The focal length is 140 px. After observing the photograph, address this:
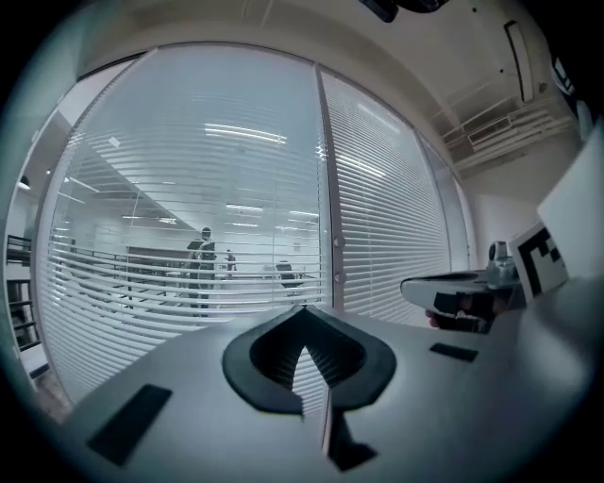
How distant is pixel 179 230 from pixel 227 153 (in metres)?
0.236

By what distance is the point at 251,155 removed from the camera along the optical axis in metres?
0.348

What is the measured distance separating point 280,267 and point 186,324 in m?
0.264

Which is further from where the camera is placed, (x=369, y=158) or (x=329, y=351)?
(x=369, y=158)

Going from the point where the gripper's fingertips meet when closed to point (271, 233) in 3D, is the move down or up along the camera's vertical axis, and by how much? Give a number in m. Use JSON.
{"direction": "up", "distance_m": 0.071}

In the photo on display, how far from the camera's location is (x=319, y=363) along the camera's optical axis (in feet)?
0.288

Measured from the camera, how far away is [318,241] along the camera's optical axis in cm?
38.3

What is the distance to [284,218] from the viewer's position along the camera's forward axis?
36.0 cm

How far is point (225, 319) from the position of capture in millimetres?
277

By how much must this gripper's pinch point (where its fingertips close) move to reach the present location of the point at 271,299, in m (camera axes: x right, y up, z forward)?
(-0.083, -0.087, 0.211)

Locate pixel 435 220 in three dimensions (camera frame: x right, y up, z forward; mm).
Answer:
(857, 132, 720)

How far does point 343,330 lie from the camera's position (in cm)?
6.9

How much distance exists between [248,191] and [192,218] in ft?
0.494

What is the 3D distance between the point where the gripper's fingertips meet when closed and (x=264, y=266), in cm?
23.9

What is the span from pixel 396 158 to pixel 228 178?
0.804 m

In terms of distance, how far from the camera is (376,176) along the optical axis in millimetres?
512

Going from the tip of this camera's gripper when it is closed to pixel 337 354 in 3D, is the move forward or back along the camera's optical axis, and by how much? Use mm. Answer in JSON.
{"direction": "back", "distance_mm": 39}

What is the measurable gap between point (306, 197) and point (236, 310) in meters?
0.339

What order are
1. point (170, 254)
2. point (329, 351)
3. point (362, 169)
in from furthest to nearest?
point (362, 169) → point (170, 254) → point (329, 351)

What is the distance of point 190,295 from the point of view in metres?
0.257

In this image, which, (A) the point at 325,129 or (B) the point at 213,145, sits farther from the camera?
(A) the point at 325,129

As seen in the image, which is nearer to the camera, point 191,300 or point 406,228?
point 191,300

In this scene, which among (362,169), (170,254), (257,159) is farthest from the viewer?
(362,169)

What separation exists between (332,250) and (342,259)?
38 mm

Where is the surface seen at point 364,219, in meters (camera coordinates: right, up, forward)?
(0.205, 0.071, 0.449)

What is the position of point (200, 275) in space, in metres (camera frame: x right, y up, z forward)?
(-0.227, -0.079, 0.272)

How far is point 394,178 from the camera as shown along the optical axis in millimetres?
569
